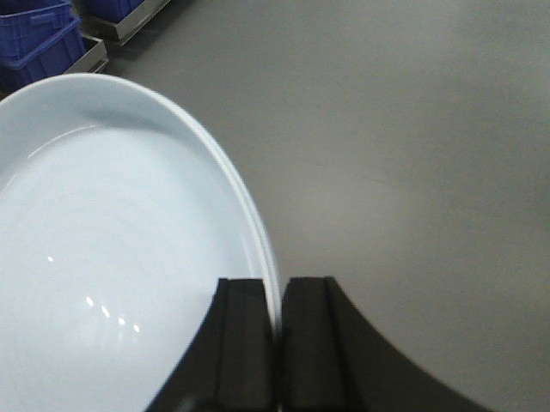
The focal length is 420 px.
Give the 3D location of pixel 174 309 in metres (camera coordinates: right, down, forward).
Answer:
(-0.037, 0.043, 0.157)

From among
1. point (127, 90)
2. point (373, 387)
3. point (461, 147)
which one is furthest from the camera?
point (461, 147)

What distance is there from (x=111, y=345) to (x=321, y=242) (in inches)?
46.58

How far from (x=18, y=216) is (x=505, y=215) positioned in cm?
142.8

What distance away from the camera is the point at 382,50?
5.660 ft

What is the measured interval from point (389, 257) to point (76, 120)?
1.222 metres

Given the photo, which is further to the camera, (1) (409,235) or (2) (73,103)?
(1) (409,235)

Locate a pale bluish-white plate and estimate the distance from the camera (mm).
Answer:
[113,250], 167 mm

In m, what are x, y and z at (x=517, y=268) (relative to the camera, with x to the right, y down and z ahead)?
(0.704, 0.222, 1.255)

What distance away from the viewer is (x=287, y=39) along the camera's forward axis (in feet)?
5.999

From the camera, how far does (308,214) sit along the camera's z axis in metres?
1.398

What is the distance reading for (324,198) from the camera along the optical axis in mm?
1420

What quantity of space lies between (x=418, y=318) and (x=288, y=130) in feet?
2.507

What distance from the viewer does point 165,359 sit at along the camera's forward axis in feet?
0.490

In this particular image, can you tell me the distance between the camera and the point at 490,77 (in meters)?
1.644

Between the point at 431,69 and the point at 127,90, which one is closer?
the point at 127,90

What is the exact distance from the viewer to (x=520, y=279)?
123.6 centimetres

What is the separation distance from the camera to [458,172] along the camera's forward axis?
1.435m
